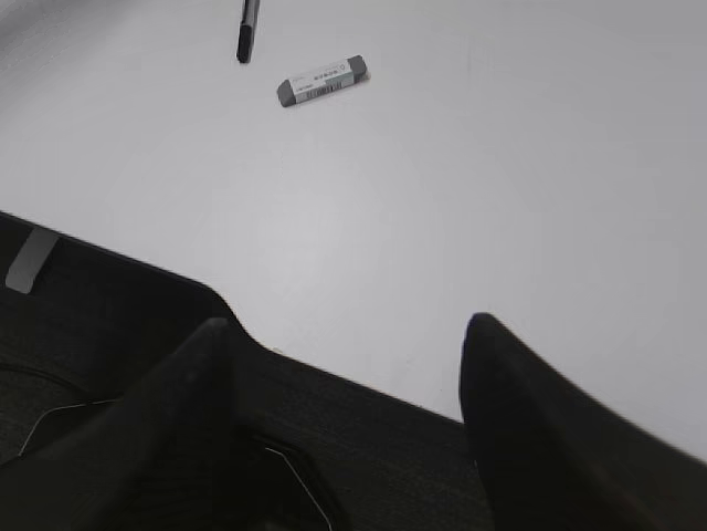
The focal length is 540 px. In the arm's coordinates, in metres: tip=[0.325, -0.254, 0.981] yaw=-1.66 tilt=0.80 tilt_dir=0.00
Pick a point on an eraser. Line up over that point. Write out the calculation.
Eraser: pixel (322, 80)
Where the gripper would land: (389, 445)
Gap right in the image: about -0.031 m
Gap up in the image: about 0.223 m
Image right, in the arm's axes = (cos(yaw), sin(yaw)) = (cos(-1.66), sin(-1.66)) = (-0.089, -0.996)
Image up, in the arm's axes = (-sin(yaw), cos(yaw)) = (0.996, -0.089)
Move = gap right * image right + gap up * image up = -0.031 * (-0.089, -0.996) + 0.223 * (0.996, -0.089) = (0.225, 0.011) m
New position = tip + move = (0.325, -0.254) + (0.225, 0.011) = (0.550, -0.243) m
Distance to move = sqrt(0.225^2 + 0.011^2) = 0.225 m
Lined up before moving (within 0.02 m)? 0.225 >= 0.02, so no
